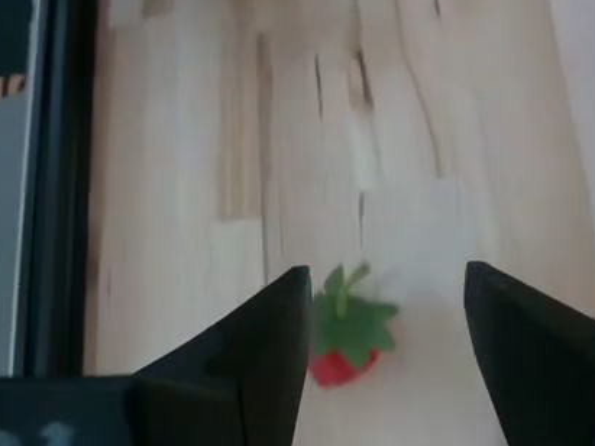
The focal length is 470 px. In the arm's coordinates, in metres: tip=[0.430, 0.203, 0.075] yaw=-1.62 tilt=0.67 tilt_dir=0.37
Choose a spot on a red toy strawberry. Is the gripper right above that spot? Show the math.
Red toy strawberry: at (352, 335)
Where the gripper would land: (430, 300)
Error right in the image ≈ -0.022 m
Error up in the image ≈ -0.012 m
Image right, in the arm's axes = (cos(yaw), sin(yaw)) = (cos(-1.62), sin(-1.62)) = (-0.049, -0.999)
Image up, in the arm's axes = (-sin(yaw), cos(yaw)) = (0.999, -0.049)
Move = error right × image right + error up × image up = -0.022 × (-0.049, -0.999) + (-0.012) × (0.999, -0.049) = (-0.011, 0.023) m
New position = tip + move = (0.430, 0.203) + (-0.011, 0.023) = (0.419, 0.226) m
Length of the move = √((-0.011)² + 0.023²) = 0.025 m
Lined up (within 0.02 m)? 0.025 ≥ 0.02, so no
